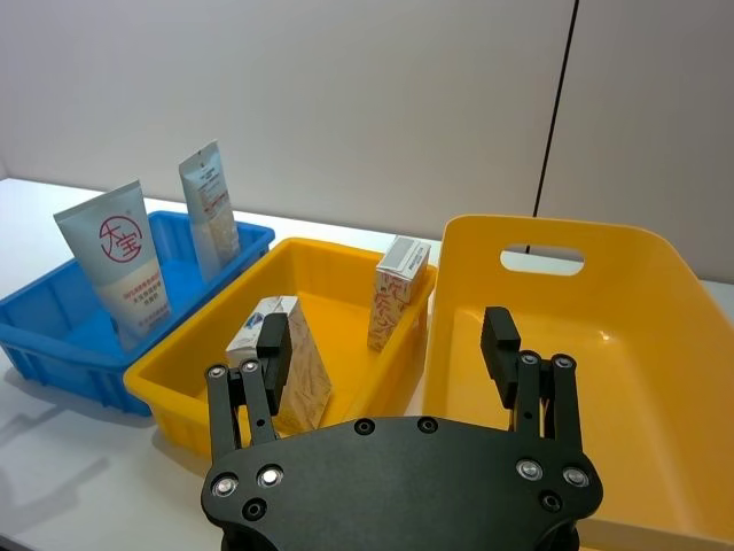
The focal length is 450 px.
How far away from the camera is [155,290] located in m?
0.392

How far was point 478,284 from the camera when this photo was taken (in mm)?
482

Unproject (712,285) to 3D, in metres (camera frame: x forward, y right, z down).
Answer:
(0.553, 0.428, 0.012)

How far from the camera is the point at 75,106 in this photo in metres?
0.731

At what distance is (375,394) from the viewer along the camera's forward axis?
1.044 feet

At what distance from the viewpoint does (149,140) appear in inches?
28.43

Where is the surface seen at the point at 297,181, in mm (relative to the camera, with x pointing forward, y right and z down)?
(678, -105, -140)

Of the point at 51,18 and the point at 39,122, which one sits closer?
the point at 51,18

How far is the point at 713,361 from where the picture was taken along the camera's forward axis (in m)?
0.313

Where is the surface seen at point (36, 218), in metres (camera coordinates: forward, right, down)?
(0.722, -0.536, -0.092)

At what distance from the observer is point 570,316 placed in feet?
1.570

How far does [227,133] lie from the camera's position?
0.670 meters

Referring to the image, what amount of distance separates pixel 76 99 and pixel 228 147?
27.8 centimetres

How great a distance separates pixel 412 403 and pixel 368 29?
42.9cm

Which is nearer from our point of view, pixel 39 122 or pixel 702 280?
pixel 702 280

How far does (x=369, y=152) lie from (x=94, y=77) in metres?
0.451

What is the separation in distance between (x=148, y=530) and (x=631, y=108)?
1.969 feet

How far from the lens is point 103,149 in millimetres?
763

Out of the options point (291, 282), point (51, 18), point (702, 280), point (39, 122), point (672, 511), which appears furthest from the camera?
point (39, 122)

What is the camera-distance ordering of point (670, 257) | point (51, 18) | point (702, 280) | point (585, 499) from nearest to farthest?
1. point (585, 499)
2. point (670, 257)
3. point (702, 280)
4. point (51, 18)

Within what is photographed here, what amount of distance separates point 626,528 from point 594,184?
1.440 feet

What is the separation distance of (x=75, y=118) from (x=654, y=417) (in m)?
0.900

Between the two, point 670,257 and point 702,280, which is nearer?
point 670,257
